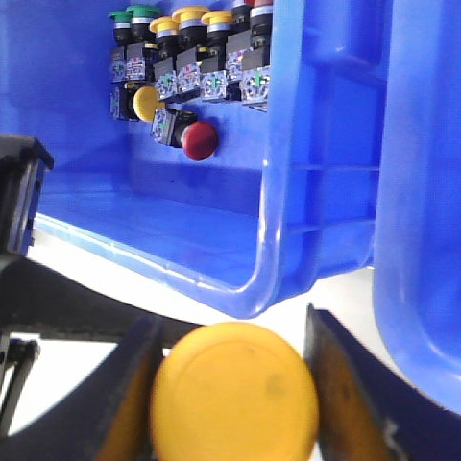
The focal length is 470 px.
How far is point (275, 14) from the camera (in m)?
0.191
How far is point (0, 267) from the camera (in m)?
0.181
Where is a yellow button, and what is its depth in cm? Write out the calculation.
Position in the image: (233, 391)
Edges: (153, 391), (315, 391)
Size in the image = 315 - 153 = 162 px
Actual size: about 3.3 cm
Distance from the camera = focal length * actual size / size in the image = 470 * 3.3 / 162 = 9.6 cm
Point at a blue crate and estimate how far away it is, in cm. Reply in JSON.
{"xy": [182, 206], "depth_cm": 44.6}
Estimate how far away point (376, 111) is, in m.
0.219
